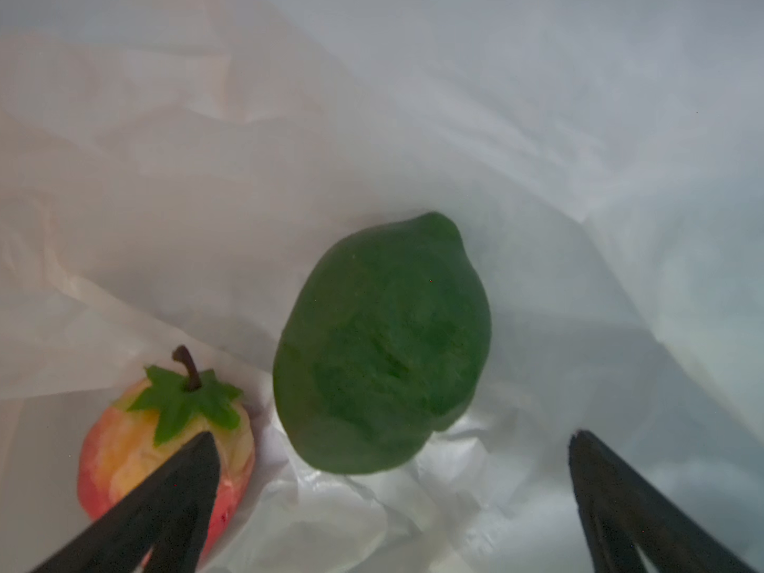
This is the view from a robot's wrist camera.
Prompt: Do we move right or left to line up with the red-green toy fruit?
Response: Left

